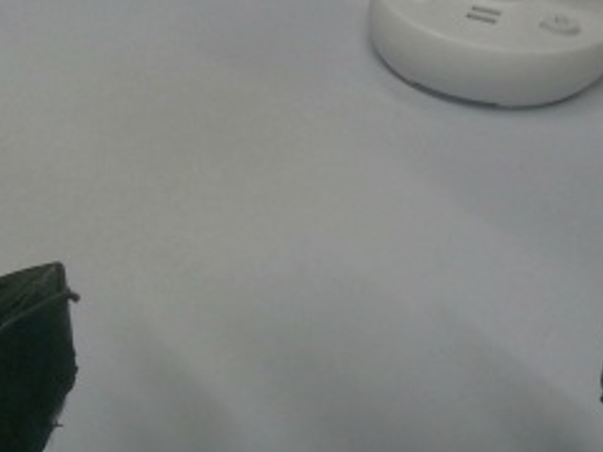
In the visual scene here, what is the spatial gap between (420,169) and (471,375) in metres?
0.09

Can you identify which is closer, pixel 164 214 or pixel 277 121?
pixel 164 214

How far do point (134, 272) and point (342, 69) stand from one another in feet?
0.50

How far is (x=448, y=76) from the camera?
24.4 centimetres

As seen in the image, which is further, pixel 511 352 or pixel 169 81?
pixel 169 81

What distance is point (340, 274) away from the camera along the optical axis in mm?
183

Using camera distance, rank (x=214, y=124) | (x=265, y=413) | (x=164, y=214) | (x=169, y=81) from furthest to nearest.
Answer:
(x=169, y=81) → (x=214, y=124) → (x=164, y=214) → (x=265, y=413)

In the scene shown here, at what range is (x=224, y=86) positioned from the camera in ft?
0.85

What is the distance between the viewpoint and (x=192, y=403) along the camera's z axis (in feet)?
0.49

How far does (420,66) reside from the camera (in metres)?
0.25

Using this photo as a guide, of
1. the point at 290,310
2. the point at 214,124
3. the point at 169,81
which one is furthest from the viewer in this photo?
the point at 169,81

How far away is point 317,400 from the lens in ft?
0.49

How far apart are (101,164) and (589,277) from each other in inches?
7.28

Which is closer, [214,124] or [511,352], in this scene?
[511,352]

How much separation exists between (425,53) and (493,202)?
0.255ft

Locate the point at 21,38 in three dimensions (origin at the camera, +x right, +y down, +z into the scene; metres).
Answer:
(-0.148, -0.099, 0.286)

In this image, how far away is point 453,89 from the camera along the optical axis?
0.25 metres

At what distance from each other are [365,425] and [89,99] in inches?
7.52

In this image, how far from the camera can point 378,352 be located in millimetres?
162

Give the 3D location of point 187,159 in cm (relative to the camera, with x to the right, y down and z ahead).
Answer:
(-4.7, -2.7, 22.2)

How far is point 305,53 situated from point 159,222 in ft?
0.44

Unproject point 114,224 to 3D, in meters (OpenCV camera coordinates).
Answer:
(-0.068, 0.000, 0.195)

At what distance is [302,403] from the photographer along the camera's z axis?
15.0 centimetres
